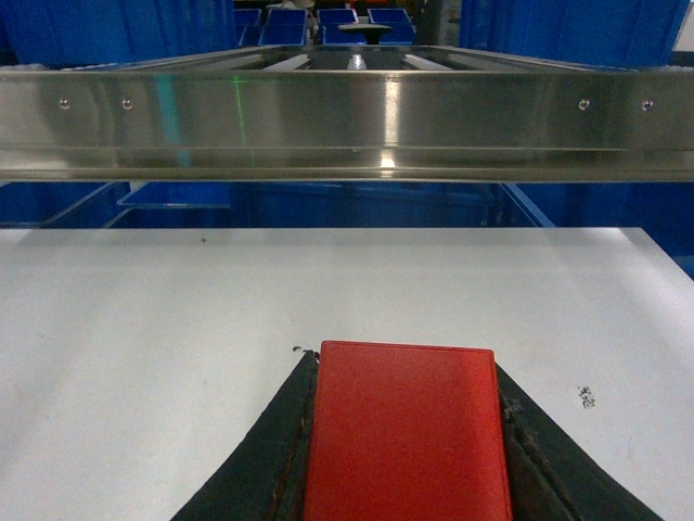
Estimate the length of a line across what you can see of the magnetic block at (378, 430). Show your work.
Real span ≈ 3.2 cm
Edges: (311, 430), (501, 430)
Apparent span = 501 - 311 = 190 px
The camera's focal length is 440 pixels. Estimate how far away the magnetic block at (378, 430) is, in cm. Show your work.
Depth = focal length * real span / apparent span = 440 * 3.2 / 190 = 7.4 cm
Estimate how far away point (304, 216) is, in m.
0.76
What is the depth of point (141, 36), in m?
0.79
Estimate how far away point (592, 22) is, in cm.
75.7
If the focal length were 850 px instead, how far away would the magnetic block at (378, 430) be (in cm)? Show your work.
Depth = focal length * real span / apparent span = 850 * 3.2 / 190 = 14.3 cm
